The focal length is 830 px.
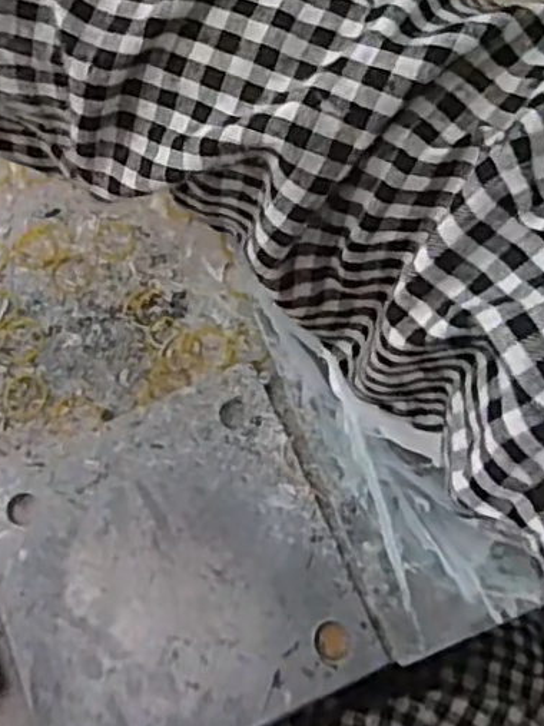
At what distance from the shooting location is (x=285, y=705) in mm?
496

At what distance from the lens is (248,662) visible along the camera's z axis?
1.647 ft

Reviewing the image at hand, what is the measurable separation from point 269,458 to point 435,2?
14.21 inches

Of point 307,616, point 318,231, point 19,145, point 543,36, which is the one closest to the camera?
point 543,36

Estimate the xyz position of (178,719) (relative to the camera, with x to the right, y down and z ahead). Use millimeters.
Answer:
(-53, 192, 493)

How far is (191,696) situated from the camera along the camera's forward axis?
0.496m

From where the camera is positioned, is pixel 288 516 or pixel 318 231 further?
pixel 288 516

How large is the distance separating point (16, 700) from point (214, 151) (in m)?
0.397

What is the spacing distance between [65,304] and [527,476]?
423 millimetres

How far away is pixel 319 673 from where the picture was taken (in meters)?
0.501

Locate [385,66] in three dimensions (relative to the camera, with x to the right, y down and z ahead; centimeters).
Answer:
(2.8, -7.2, 19.4)

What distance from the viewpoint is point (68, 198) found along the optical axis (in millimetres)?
583

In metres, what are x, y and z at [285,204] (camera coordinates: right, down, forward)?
(0.004, -0.042, 0.213)

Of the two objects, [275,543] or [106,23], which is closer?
[106,23]

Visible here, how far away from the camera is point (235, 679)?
1.638 feet

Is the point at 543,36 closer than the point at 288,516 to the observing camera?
Yes

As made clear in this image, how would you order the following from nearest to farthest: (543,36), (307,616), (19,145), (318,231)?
(543,36), (318,231), (19,145), (307,616)

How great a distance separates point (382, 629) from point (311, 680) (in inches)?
1.95

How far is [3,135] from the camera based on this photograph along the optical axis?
0.903 ft

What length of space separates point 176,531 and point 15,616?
103mm

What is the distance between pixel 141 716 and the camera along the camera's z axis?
492mm

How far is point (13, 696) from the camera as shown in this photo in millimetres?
497
